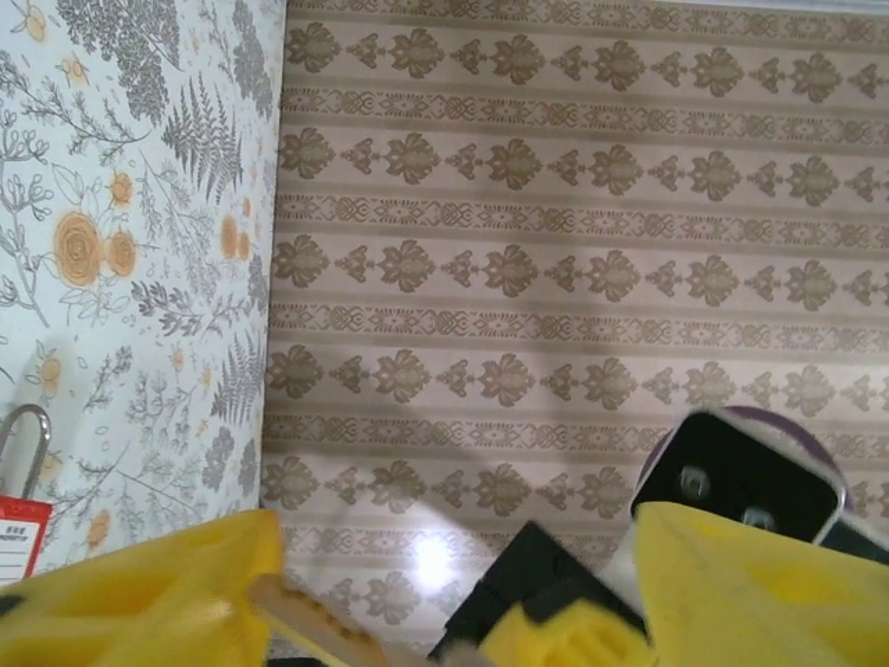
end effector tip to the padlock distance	230 millimeters
